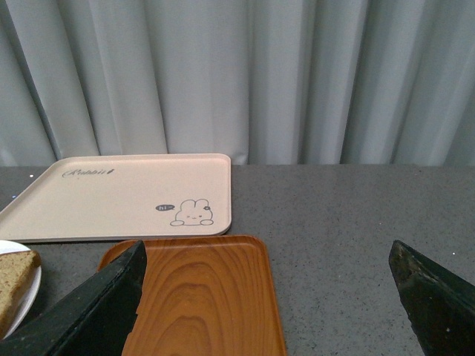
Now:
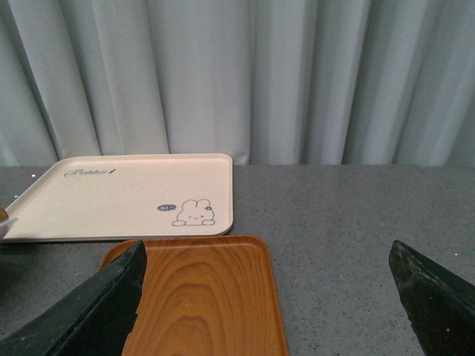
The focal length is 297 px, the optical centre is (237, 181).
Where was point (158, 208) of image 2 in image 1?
[156, 207]
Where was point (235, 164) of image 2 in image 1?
[234, 164]
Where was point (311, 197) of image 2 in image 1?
[309, 197]
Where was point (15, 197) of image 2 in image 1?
[13, 197]
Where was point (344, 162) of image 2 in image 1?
[342, 162]
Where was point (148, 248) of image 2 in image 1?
[147, 248]
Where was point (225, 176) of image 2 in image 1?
[223, 176]
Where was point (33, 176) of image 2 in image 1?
[31, 176]
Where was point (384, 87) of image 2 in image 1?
[382, 86]
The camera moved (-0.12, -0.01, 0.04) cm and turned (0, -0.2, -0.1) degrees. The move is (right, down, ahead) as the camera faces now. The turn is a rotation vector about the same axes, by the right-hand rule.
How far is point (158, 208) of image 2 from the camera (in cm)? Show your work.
Match in image 1: (156, 207)
Lens distortion: small
Corrected for the turn = (156, 207) rotated by (0, 0.2, 0.1) degrees = (157, 207)
Disparity in x = 157 - 158 = -1 px, too small to triangulate
Estimated depth: about 51.4 cm
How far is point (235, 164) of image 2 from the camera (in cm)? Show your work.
Match in image 1: (234, 164)
Lens distortion: small
Corrected for the turn = (234, 164) rotated by (0, 0.2, 0.1) degrees = (235, 164)
Disparity in x = 235 - 235 = 0 px, too small to triangulate
Estimated depth: about 65.8 cm
